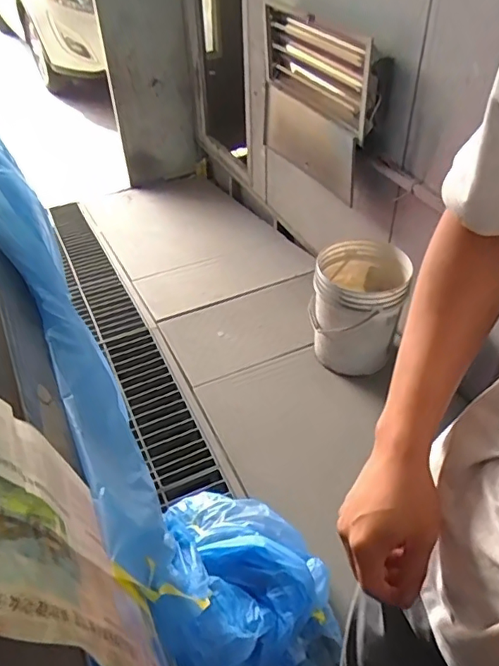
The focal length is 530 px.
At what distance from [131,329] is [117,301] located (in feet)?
0.676

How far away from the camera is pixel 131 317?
2.171 m

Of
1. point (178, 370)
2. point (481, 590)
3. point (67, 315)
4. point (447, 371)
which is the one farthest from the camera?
point (178, 370)

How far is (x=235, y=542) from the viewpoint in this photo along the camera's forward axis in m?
1.174

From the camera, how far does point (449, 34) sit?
4.538 feet

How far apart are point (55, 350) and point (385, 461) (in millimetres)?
502

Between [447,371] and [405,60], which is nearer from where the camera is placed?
[447,371]

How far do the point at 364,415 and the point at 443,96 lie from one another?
111.0 centimetres

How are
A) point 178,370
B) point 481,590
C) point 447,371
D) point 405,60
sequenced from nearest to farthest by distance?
point 481,590
point 447,371
point 405,60
point 178,370

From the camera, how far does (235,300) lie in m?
2.154

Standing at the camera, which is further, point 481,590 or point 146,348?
point 146,348

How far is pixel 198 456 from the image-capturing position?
157.8 centimetres

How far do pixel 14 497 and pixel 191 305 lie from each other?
1747 millimetres

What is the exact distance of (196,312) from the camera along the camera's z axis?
6.865 feet

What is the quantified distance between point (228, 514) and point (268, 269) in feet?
3.987

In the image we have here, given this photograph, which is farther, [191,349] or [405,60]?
[191,349]

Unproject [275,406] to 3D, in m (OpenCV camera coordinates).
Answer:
(0.093, 0.259, 1.866)

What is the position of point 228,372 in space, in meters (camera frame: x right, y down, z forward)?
(-0.074, 0.137, 1.825)

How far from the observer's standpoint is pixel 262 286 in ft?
7.200

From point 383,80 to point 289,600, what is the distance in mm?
1463

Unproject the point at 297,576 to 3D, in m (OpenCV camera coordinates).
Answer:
(0.100, 0.513, 1.120)

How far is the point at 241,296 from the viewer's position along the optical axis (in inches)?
85.20

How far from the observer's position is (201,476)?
1532 millimetres
